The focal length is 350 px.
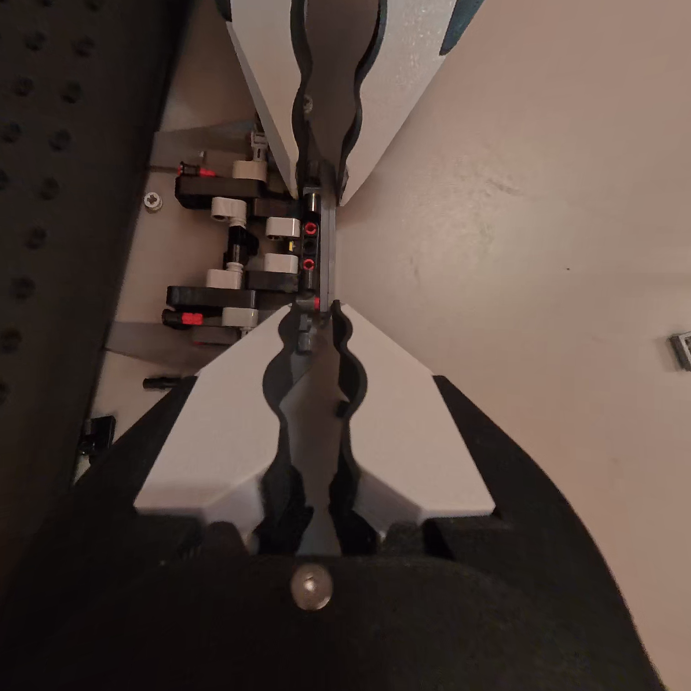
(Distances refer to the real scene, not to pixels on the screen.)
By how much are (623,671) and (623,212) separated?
18.5 cm

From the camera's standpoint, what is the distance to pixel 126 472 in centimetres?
6.6

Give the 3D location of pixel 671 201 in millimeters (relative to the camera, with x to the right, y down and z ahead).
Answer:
(148, -66, 175)

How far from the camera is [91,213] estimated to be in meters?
0.142

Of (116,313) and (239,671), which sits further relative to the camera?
(116,313)

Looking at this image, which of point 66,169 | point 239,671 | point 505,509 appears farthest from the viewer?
point 66,169

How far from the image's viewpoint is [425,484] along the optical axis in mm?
69

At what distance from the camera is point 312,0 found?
17.5 cm

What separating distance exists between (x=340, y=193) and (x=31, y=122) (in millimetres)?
137

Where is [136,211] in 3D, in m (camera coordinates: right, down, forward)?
(-0.102, -0.065, 0.164)

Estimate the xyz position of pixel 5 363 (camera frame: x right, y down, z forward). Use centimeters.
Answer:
(-13.8, 0.8, 13.2)

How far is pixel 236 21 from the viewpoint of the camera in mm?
103

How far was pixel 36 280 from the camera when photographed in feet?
0.445

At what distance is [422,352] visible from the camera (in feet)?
0.539

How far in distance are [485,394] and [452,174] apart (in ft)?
0.340

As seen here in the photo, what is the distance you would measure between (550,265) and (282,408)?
0.455 ft

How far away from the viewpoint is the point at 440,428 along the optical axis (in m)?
0.081

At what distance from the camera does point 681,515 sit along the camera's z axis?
0.163 m

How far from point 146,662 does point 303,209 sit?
5.84 inches

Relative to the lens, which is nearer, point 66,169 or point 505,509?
point 505,509

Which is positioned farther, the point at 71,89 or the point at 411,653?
the point at 71,89

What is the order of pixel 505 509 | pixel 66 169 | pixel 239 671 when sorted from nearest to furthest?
pixel 239 671
pixel 505 509
pixel 66 169

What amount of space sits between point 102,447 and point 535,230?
21.9cm
